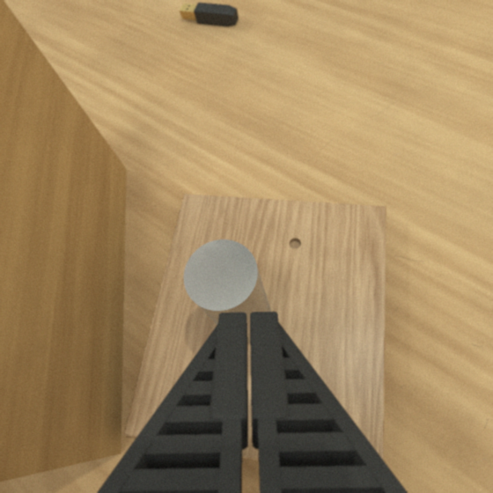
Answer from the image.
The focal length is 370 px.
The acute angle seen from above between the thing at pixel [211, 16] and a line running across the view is 19°.
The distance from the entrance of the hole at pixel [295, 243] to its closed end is 4 mm.
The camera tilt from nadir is 25°.
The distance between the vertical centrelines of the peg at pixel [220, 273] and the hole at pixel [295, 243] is 42 mm.
